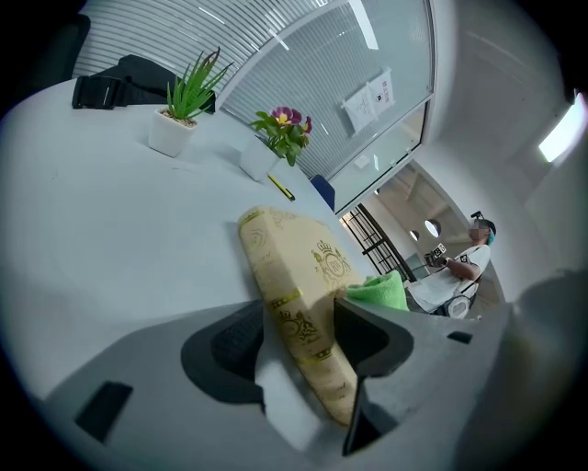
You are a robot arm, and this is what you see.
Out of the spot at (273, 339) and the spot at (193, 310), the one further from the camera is the spot at (273, 339).
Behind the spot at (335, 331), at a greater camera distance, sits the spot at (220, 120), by 27.0 cm.
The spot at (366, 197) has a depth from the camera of 201.2 cm.
